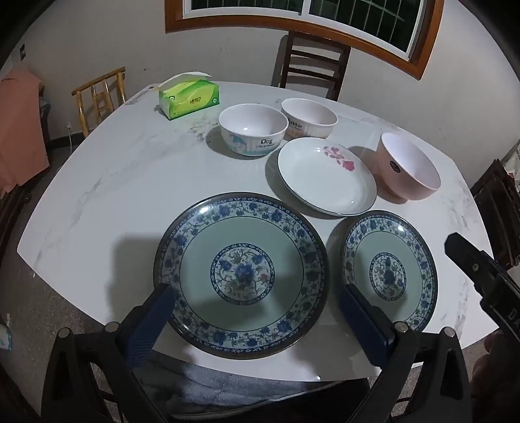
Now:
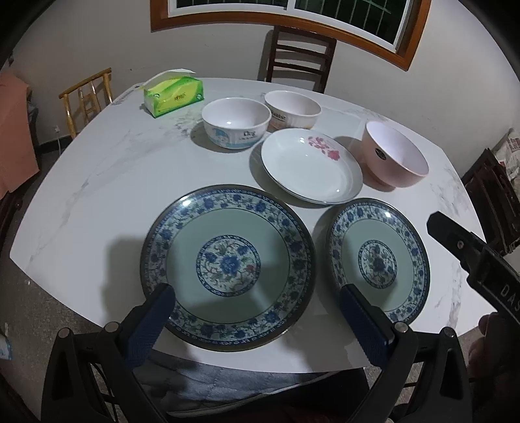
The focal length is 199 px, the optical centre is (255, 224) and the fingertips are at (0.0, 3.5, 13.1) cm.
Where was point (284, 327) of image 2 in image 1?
[295, 336]
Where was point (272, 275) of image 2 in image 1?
[285, 285]
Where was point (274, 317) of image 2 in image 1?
[286, 327]
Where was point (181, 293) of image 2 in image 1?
[194, 300]
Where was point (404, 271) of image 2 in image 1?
[413, 284]
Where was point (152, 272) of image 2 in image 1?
[165, 277]
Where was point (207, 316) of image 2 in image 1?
[220, 324]
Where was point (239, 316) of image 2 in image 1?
[251, 325]
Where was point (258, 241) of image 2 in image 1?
[273, 251]
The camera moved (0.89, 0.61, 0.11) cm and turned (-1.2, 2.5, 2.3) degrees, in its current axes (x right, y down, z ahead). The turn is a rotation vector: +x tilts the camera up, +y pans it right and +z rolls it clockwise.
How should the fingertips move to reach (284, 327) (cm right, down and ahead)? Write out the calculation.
Match in image 1: (295, 336)
Lens distortion: too large to triangulate
Estimated depth ≈ 17.9 cm
Right of the camera ≈ 2.8 cm
Down from the camera ≈ 10.2 cm
Offset = (right, down, depth) − fingertips = (2.8, 10.2, 17.9) − (0.0, 3.5, 13.1) = (2.8, 6.7, 4.8) cm
Between the fingers? no
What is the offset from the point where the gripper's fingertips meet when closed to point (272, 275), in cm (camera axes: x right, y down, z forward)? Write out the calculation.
Match in image 1: (285, 285)
Lens distortion: small
With the camera's turn undone = (285, 285) rotated by (1.2, -2.5, -2.3) degrees = (278, 279)
Shift in x = 278 − 272 = 6 px, too small to triangulate
Estimated depth ≈ 22.1 cm
Right of the camera = (x − centre x) × depth ÷ focal length = (272 − 255) × 22.1 ÷ 199 = 1.9 cm
Down from the camera = (y − centre y) × depth ÷ focal length = (275 − 224) × 22.1 ÷ 199 = 5.7 cm
Offset = (right, down, depth) − fingertips = (1.9, 5.7, 22.1) − (0.0, 3.5, 13.1) = (1.9, 2.2, 9.0) cm
Between the fingers? no
